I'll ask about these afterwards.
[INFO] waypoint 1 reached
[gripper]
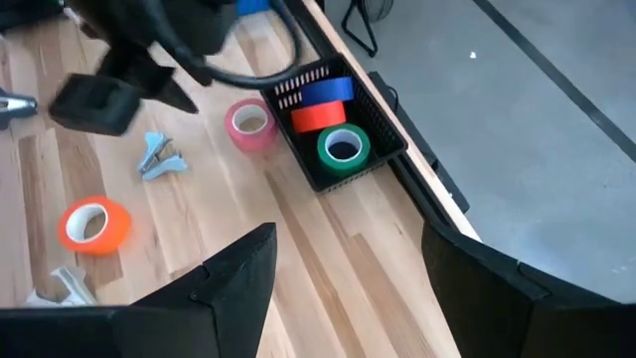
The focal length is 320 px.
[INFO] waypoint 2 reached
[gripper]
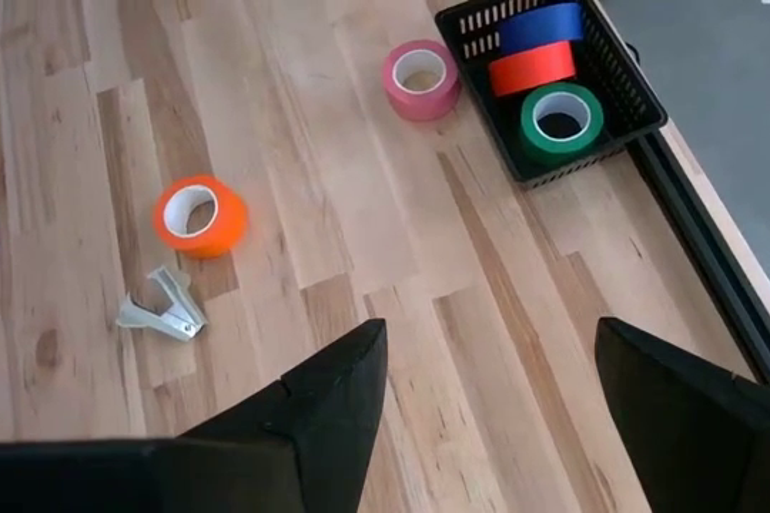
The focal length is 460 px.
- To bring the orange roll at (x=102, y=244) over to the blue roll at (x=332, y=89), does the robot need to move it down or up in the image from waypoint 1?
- up
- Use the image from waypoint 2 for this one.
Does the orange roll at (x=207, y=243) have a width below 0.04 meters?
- no
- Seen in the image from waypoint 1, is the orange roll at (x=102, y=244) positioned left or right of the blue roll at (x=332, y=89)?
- left
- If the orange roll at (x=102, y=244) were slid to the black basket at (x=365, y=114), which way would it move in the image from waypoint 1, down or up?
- up
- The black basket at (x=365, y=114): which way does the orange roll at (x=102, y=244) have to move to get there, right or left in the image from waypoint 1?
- right
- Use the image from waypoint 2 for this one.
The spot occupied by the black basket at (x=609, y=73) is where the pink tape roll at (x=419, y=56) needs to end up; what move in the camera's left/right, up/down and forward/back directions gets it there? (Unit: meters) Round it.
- right: 0.14 meters / down: 0.03 meters / back: 0.04 meters
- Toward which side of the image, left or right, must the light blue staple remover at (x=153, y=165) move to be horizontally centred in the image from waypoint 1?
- right
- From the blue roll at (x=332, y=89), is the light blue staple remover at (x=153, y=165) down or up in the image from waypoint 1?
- down
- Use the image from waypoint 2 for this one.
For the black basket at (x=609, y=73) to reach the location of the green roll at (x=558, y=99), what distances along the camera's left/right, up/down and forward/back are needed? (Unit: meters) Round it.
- left: 0.04 meters / down: 0.02 meters / forward: 0.01 meters
